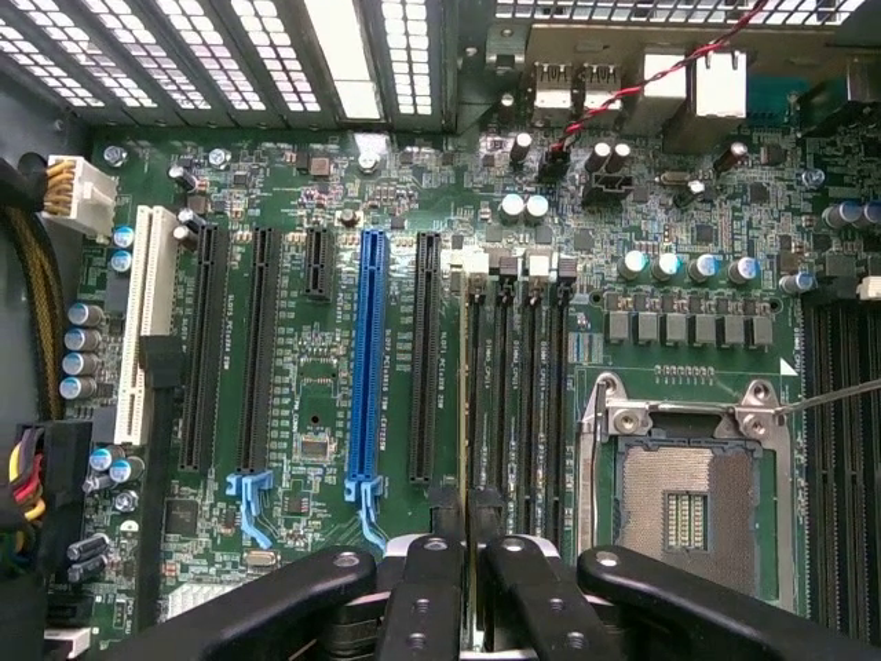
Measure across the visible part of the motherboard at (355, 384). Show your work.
Actual size ~ 27.0 cm
Opposite edges: (67, 388), (802, 378)
Apparent size = sqrt((802 - 67)**2 + (388 - 378)**2) = 735 px
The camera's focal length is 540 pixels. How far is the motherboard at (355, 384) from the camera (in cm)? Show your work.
Distance from the camera = focal length * actual size / apparent size = 540 * 27.0 / 735 = 19.8 cm
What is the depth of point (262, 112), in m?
0.200
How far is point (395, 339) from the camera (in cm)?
20.2
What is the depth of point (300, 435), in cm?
20.0
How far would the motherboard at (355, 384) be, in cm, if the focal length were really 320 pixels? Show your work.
Distance from the camera = focal length * actual size / apparent size = 320 * 27.0 / 735 = 11.8 cm
